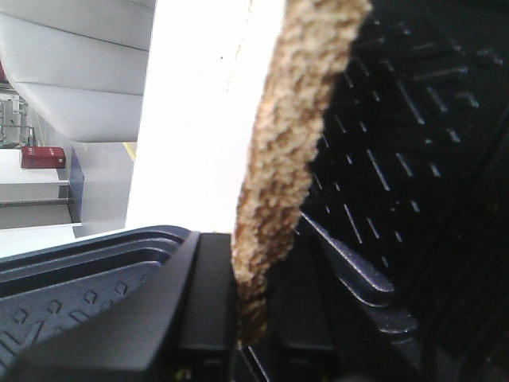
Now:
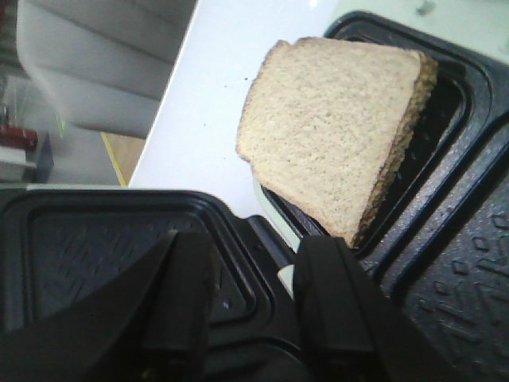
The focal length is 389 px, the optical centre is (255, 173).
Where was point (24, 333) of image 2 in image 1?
on the gripper
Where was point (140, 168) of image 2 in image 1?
[136, 178]
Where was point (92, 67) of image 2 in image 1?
[82, 74]
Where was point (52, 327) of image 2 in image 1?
on the gripper
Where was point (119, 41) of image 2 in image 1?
[105, 42]
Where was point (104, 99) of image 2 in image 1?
[101, 106]
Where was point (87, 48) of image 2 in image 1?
[73, 55]
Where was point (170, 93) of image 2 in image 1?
[150, 88]
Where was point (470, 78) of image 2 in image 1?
out of view
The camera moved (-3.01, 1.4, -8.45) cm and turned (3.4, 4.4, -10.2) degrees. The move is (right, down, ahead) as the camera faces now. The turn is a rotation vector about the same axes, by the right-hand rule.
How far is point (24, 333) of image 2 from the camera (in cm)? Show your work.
Match in image 1: it moves with the camera, so can't triangulate
Estimated depth ≈ 6.6 cm
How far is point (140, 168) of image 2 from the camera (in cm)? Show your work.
Match in image 1: (136, 178)
Lens distortion: small
Corrected for the turn = (136, 178) rotated by (-3.4, -4.4, 10.2) degrees = (101, 177)
Parallax in x = 101 - 140 = -39 px
Pixels from centre = 101 - 255 = -154 px
Depth = (focal length · move right - pixels from centre · move ahead) / parallax = (389 · (-3.01) - (-154) · (-8.45)) / (-39) = (-1170.89 - 1301.3) / (-39) = -2472.19 / (-39) = 63.4 cm
